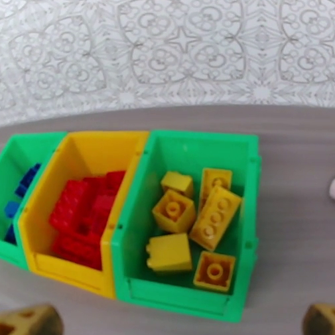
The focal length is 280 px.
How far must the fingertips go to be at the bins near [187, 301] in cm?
15.2 cm.
